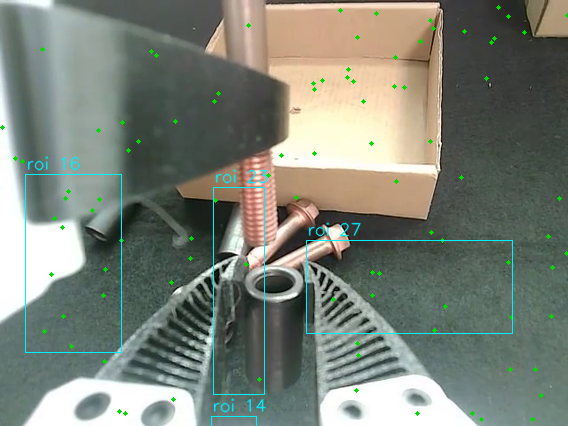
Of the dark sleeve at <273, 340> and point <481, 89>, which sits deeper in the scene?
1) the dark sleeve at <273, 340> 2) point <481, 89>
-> 2
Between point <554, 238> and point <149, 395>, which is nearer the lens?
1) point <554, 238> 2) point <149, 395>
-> 2
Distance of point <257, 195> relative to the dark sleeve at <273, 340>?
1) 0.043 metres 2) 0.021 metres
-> 1
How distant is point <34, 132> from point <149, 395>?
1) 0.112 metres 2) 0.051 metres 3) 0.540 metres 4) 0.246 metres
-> 2
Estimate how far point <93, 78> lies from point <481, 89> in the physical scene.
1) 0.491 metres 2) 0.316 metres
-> 2
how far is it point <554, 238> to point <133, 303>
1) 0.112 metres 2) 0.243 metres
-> 2
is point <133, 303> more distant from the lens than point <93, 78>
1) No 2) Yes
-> 2
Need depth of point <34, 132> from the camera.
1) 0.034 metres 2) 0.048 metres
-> 2
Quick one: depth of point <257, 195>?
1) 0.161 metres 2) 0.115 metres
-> 2
